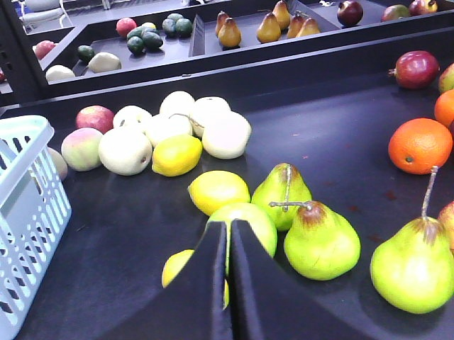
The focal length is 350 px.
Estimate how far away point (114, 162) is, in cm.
57.7
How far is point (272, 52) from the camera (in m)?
0.89
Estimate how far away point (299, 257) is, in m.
0.36
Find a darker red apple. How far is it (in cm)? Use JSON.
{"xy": [350, 12], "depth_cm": 111.5}
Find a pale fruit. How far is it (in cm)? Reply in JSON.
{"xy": [125, 148], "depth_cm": 57.3}
